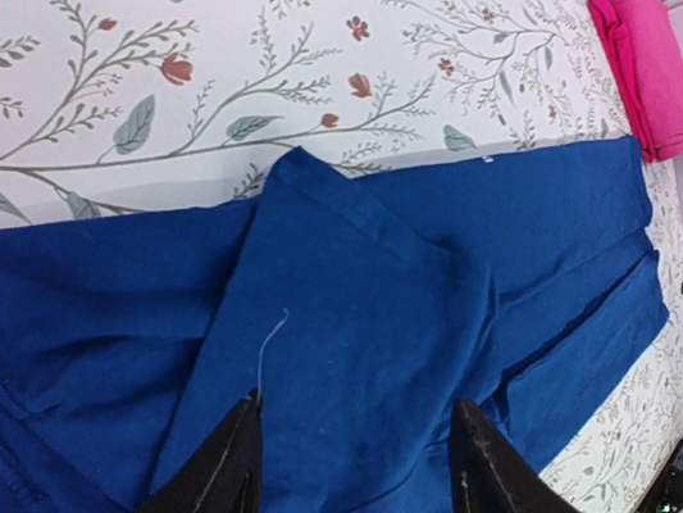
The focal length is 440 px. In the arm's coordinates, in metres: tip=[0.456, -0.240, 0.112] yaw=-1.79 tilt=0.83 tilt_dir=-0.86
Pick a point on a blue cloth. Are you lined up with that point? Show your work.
Blue cloth: pixel (98, 358)
Going straight down, the gripper lands at: (232, 357)
Offset right in the picture ≈ -0.056 m
Offset up in the picture ≈ 0.000 m
Picture right, in the arm's axes = (cos(yaw), sin(yaw)) = (cos(-1.79), sin(-1.79)) = (-0.217, -0.976)
Picture up, in the arm's axes = (-sin(yaw), cos(yaw)) = (0.976, -0.217)
Move = offset right · picture right + offset up · picture up = -0.056 · (-0.217, -0.976) + 0.000 · (0.976, -0.217) = (0.012, 0.055) m
New position = tip + move = (0.456, -0.240) + (0.012, 0.055) = (0.468, -0.185) m
Distance to move = √(0.012² + 0.055²) = 0.056 m
Lined up (within 0.02 m)? 0.056 ≥ 0.02, so no
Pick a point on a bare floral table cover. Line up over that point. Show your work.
Bare floral table cover: pixel (146, 48)
Going straight down, the gripper lands at: (232, 357)
Offset right in the picture ≈ -0.047 m
Offset up in the picture ≈ 0.139 m
Picture right, in the arm's axes = (cos(yaw), sin(yaw)) = (cos(-1.79), sin(-1.79)) = (-0.217, -0.976)
Picture up, in the arm's axes = (-sin(yaw), cos(yaw)) = (0.976, -0.217)
Move = offset right · picture right + offset up · picture up = -0.047 · (-0.217, -0.976) + 0.139 · (0.976, -0.217) = (0.146, 0.016) m
New position = tip + move = (0.456, -0.240) + (0.146, 0.016) = (0.602, -0.224) m
Distance to move = √(0.146² + 0.016²) = 0.147 m
Already lined up (within 0.02 m)? 0.147 ≥ 0.02, so no
